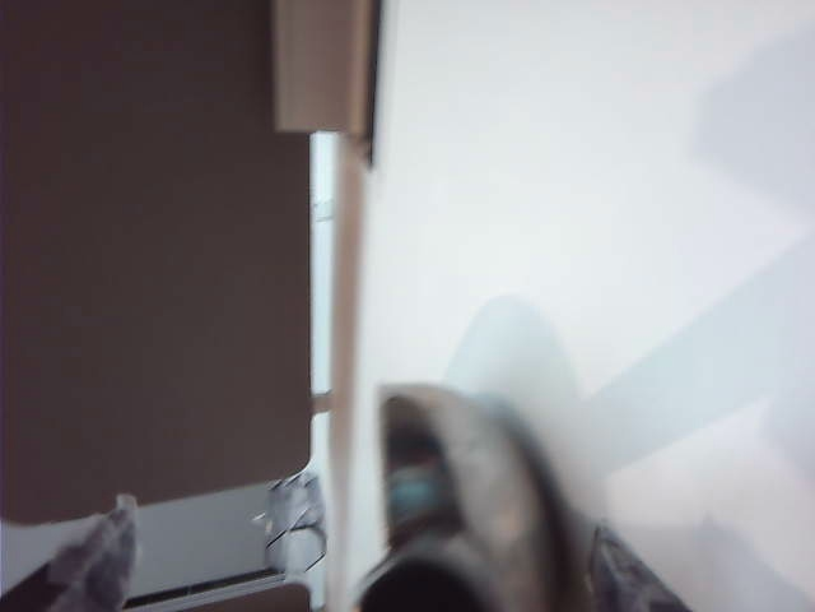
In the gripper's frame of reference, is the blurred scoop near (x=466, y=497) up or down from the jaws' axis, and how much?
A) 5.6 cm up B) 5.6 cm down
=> B)
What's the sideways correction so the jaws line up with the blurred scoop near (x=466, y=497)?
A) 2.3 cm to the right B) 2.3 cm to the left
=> A)
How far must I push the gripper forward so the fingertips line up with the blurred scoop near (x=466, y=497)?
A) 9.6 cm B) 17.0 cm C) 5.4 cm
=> C)
